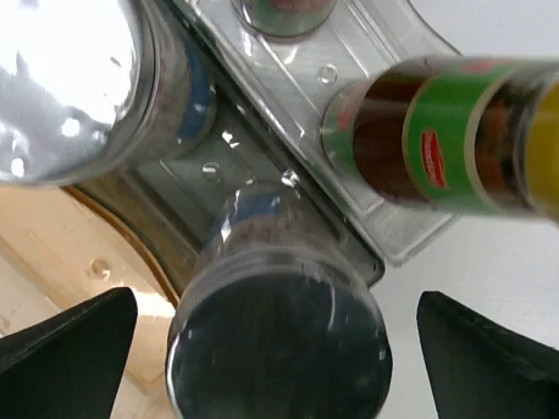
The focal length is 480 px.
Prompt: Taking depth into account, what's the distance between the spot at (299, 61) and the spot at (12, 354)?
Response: roughly 19.7 centimetres

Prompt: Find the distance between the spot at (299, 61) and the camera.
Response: The camera is 24.7 centimetres from the spot at (299, 61).

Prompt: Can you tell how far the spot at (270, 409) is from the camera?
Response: 11.4 centimetres, roughly.

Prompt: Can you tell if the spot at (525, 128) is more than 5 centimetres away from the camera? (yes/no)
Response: Yes

